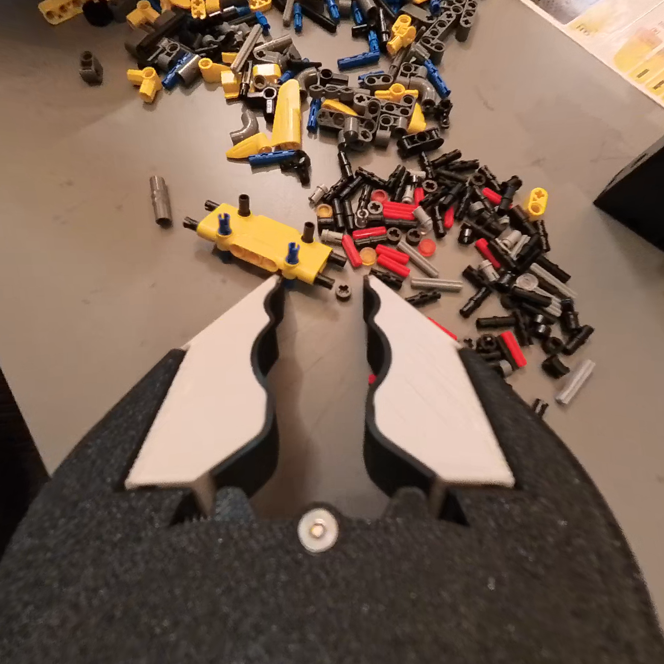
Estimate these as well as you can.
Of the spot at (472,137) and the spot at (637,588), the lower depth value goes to the spot at (637,588).
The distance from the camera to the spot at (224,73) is 17.5 cm.
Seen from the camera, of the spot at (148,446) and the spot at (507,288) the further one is the spot at (507,288).
